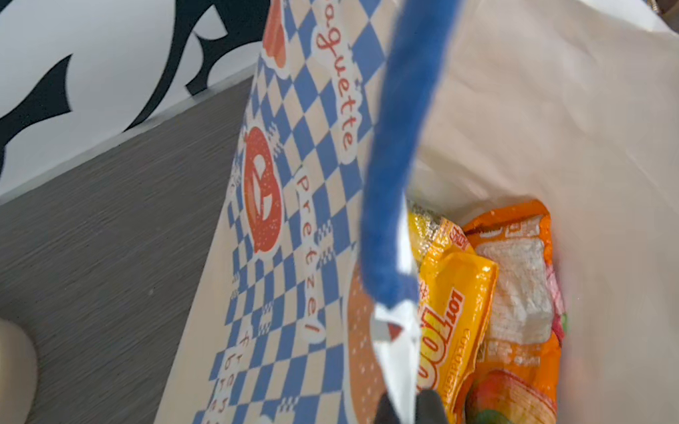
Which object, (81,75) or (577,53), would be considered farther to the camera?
(81,75)

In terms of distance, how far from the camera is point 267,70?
0.16 m

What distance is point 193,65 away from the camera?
0.50 meters

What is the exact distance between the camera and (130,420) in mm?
375

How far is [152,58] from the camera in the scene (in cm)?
47.1

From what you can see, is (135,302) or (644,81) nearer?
(644,81)

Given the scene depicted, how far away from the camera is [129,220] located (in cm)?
44.6

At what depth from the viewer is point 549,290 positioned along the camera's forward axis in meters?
0.23

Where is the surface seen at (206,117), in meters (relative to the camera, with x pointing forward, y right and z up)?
(0.481, -0.133, 0.094)

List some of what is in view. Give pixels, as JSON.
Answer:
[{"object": "paper bag", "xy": [616, 197]}]

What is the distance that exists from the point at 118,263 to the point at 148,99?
0.559 ft

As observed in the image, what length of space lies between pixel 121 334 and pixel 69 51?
23.9 cm

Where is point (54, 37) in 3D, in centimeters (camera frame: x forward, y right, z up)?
(41.8, -24.3, 14.4)

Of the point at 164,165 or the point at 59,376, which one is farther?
the point at 164,165

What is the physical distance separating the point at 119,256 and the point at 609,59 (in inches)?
16.17

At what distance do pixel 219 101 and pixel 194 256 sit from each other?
0.16 meters

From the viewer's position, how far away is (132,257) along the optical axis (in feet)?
1.41

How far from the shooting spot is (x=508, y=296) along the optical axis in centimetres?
23.2
